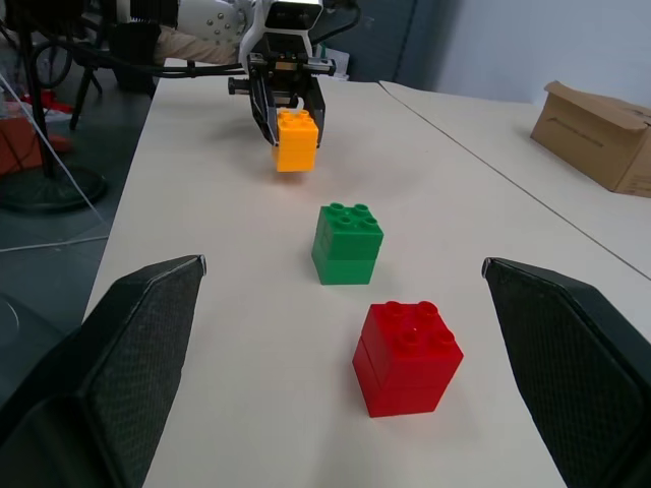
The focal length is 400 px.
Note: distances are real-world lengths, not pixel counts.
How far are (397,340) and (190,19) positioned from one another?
358mm

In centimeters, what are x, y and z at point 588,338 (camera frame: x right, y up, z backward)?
(4.3, -1.5, -6.4)

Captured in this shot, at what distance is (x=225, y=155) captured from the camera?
0.374 metres

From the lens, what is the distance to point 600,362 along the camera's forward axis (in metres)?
0.061

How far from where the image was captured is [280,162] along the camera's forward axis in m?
0.324

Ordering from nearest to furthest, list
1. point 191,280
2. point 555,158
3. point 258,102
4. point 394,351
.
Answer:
1. point 191,280
2. point 394,351
3. point 258,102
4. point 555,158

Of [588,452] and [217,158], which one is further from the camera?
[217,158]

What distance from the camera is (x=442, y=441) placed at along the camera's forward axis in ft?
0.551

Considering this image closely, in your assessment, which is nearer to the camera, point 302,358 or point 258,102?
point 302,358

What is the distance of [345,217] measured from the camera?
0.234m

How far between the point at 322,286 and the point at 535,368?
0.558ft

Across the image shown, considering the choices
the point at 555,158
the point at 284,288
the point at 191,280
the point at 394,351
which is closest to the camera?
the point at 191,280

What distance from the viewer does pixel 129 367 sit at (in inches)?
2.42

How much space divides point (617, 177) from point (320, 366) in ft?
1.624

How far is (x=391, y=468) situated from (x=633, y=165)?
0.509 meters

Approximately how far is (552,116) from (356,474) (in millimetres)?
640

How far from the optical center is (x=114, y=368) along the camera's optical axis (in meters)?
0.057

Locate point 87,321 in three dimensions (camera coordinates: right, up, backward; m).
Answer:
(-0.037, -0.012, -0.063)

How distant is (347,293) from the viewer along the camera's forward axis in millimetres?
241

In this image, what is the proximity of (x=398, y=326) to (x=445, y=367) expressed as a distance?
0.024 m

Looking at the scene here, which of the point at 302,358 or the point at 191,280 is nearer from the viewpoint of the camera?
the point at 191,280

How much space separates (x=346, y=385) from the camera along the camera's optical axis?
0.184 metres

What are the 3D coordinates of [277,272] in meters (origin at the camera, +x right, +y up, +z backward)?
(-0.027, -0.018, -0.246)
